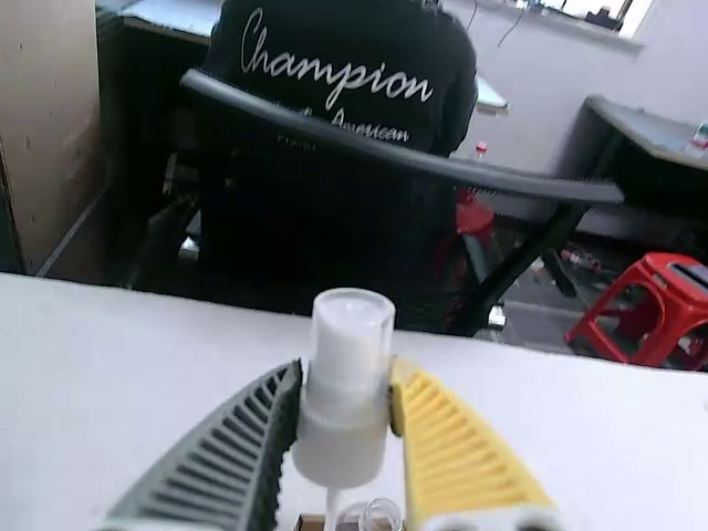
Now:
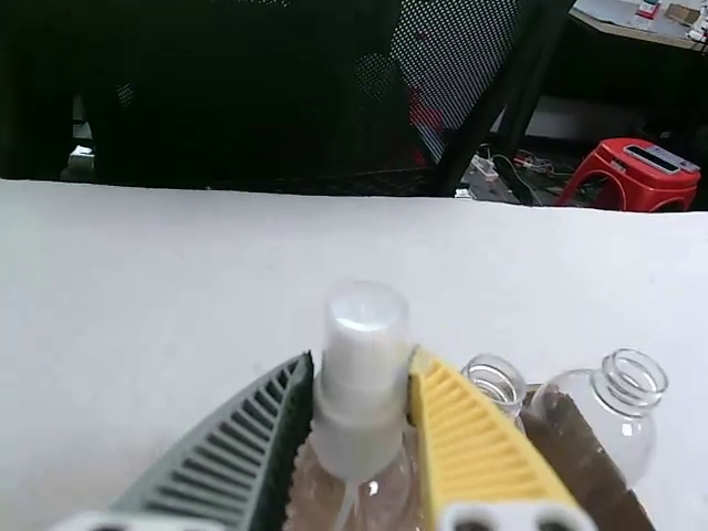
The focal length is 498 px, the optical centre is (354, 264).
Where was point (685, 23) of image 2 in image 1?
out of view
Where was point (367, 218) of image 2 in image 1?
[406, 352]
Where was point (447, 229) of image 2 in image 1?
[470, 370]
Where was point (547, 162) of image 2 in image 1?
[594, 257]
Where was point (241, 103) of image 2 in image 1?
[319, 235]
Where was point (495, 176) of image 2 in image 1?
[540, 266]
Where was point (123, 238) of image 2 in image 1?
[223, 354]
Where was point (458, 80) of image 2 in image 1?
[497, 234]
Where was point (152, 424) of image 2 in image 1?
hidden
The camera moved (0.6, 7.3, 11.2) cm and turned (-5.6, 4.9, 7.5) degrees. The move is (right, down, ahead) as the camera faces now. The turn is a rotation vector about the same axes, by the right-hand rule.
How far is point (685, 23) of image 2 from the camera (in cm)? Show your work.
In image 1: out of view, so can't triangulate
Estimated depth ≈ 175.9 cm
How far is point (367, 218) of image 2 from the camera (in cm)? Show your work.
In image 1: (406, 352)
Lens distortion: small
Corrected for the turn = (406, 352) rotated by (5.6, -4.9, -7.5) degrees = (371, 298)
Parallax in y = 298 − 218 = 80 px
Pixels from centre = 298 − 264 = 34 px
Depth = (focal length × move down − pixels from centre × move ahead) ÷ parallax = (498 × 7.3 − 34 × 11.2) ÷ 80 = (3635.4 − 380.8) ÷ 80 = 3254.6 ÷ 80 = 40.7 cm
